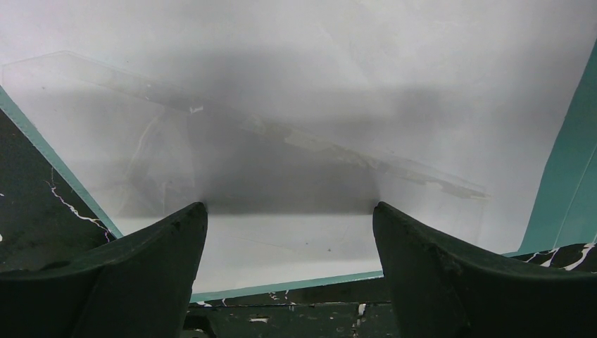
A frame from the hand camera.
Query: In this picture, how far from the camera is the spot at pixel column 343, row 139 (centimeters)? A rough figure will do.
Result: That's 13 cm.
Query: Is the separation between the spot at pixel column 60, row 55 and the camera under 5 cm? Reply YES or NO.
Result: NO
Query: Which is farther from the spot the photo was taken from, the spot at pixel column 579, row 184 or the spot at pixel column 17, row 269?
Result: It's the spot at pixel column 17, row 269.
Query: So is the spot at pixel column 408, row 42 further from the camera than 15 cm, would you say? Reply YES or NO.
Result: NO
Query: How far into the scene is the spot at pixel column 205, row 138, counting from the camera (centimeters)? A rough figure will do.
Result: I'd say 13 cm.
